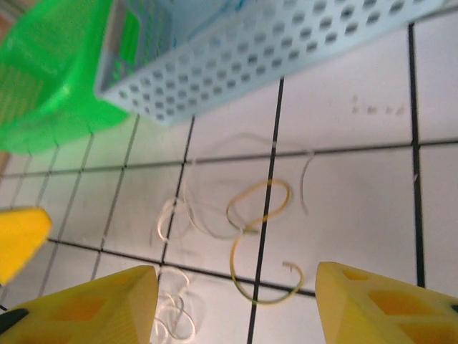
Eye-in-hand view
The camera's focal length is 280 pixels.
### To group a napkin with the green basket at (50, 107), which side of the photo, right or left, should it be placed on?
Left.

### If the wrist turned the camera away from the green basket at (50, 107), would it be turning right or left?
Right.

